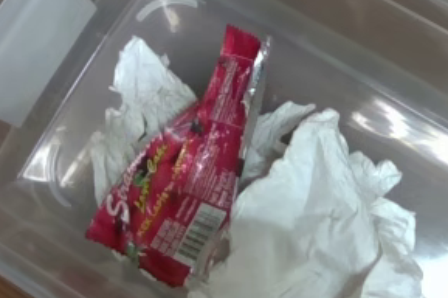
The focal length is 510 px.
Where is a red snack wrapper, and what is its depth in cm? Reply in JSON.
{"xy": [161, 219], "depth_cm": 26.4}
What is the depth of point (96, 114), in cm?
29.8
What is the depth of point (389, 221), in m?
0.278
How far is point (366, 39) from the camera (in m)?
0.272
